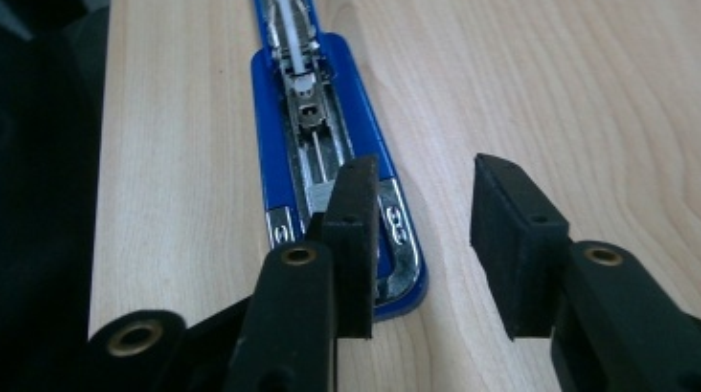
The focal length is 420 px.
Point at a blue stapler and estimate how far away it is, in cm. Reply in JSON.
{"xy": [316, 127], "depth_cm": 16.1}
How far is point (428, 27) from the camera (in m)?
0.218
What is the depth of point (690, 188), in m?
0.179
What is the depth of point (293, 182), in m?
0.162
